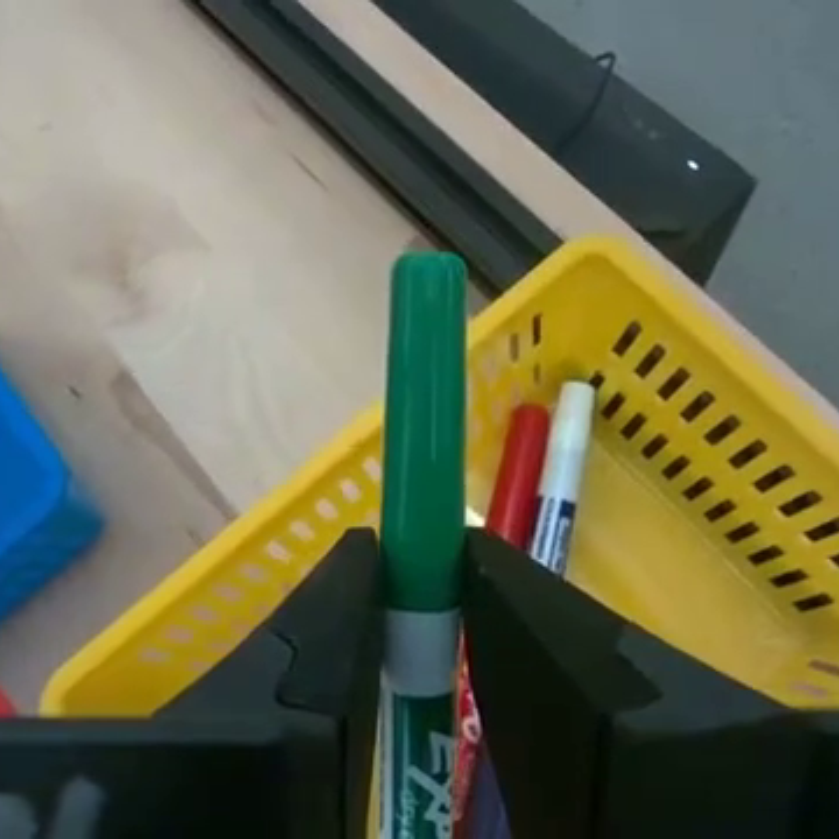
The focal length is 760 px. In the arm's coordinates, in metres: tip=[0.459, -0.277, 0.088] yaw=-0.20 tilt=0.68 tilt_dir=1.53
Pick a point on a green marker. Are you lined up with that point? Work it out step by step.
Green marker: at (427, 420)
Where the gripper would land if lowered vertically: (417, 551)
Error right in the picture ≈ 0.002 m
Error up in the picture ≈ 0.015 m
Picture right, in the arm's axes = (cos(yaw), sin(yaw)) = (cos(-0.20), sin(-0.20)) = (0.980, -0.199)
Picture up, in the arm's axes = (-sin(yaw), cos(yaw)) = (0.199, 0.980)
Move = error right * picture right + error up * picture up = 0.002 * (0.980, -0.199) + 0.015 * (0.199, 0.980) = (0.005, 0.014) m
Target = tip + move = (0.459, -0.277) + (0.005, 0.014) = (0.464, -0.263) m
Distance to move = sqrt(0.005^2 + 0.014^2) = 0.015 m
Lined up (within 0.02 m)? 0.015 < 0.02, so yes
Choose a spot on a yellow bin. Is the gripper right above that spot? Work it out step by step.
Yellow bin: at (716, 537)
Where the gripper would land if lowered vertically: (417, 551)
Error right in the picture ≈ 0.071 m
Error up in the picture ≈ 0.014 m
Picture right, in the arm's axes = (cos(yaw), sin(yaw)) = (cos(-0.20), sin(-0.20)) = (0.980, -0.199)
Picture up, in the arm's axes = (-sin(yaw), cos(yaw)) = (0.199, 0.980)
Move = error right * picture right + error up * picture up = 0.071 * (0.980, -0.199) + 0.014 * (0.199, 0.980) = (0.072, 0.000) m
Target = tip + move = (0.459, -0.277) + (0.072, 0.000) = (0.531, -0.277) m
Distance to move = sqrt(0.072^2 + 0.000^2) = 0.072 m
Lined up (within 0.02 m)? 0.072 >= 0.02, so no
